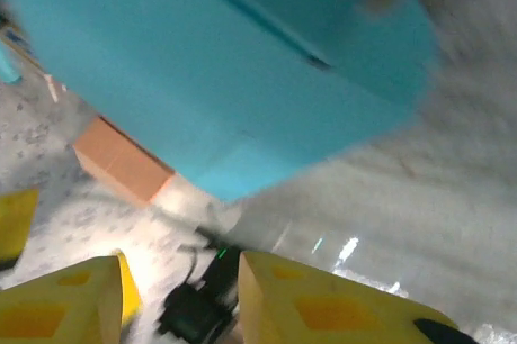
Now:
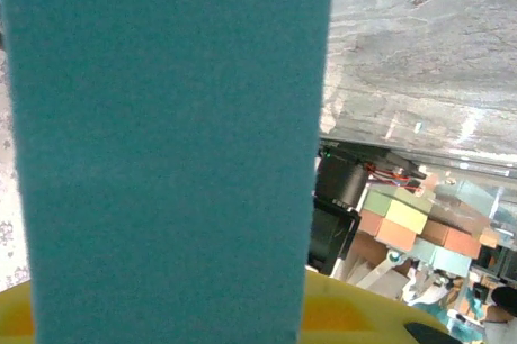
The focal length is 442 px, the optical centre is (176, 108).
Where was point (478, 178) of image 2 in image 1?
hidden
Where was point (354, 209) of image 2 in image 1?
[235, 309]
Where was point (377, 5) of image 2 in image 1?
hidden
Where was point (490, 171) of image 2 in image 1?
hidden
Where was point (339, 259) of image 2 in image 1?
out of view
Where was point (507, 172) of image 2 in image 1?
hidden
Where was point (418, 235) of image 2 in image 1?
out of view
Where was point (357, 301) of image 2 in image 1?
on the gripper
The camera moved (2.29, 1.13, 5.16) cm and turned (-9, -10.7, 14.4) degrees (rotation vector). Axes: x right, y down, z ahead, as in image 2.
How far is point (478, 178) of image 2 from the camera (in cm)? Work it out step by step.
Same point in image 1: hidden, so can't triangulate
Depth ≈ 40.7 cm
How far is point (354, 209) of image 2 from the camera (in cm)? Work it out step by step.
Same point in image 1: (235, 309)
Lens distortion: small
Corrected for the turn = (235, 309) rotated by (9, 10.7, -14.4) degrees = (356, 208)
Parallax in x = 356 − 354 = 2 px, too small to triangulate
Depth ≈ 54.7 cm
